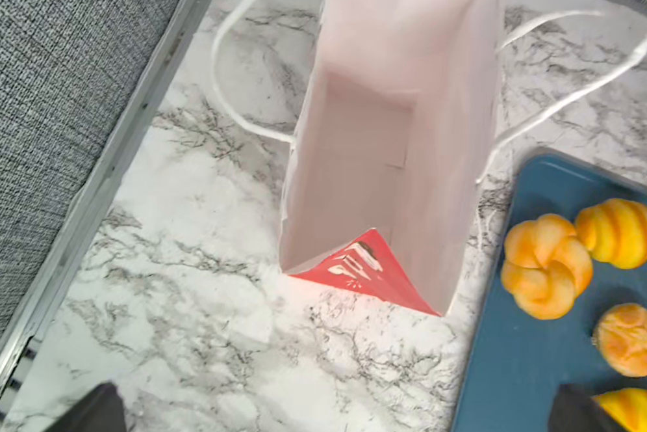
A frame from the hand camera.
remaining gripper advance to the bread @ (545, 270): 28.2cm
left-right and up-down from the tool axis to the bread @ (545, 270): right 22.0cm / down 20.4cm
